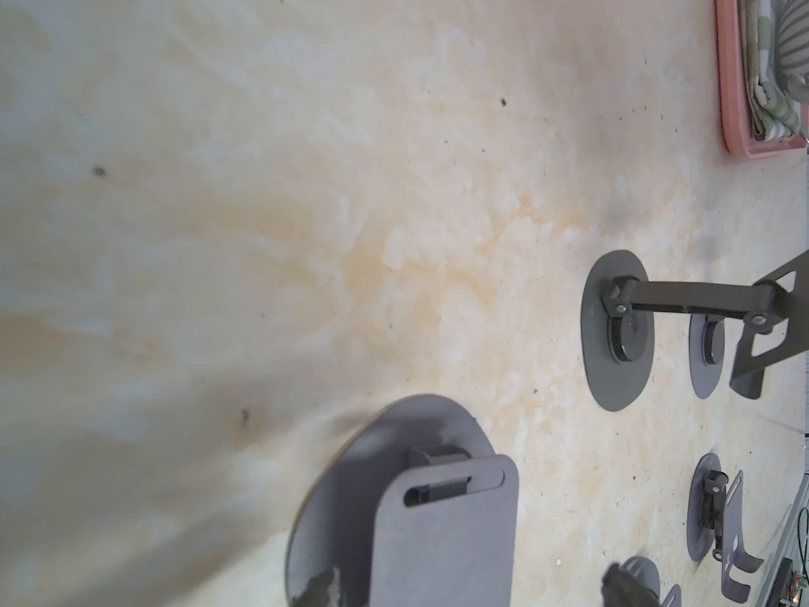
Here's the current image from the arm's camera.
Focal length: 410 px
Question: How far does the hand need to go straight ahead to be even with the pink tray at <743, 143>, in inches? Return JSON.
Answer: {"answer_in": 11.9}

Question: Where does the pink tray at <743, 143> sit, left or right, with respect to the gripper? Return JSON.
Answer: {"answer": "right"}

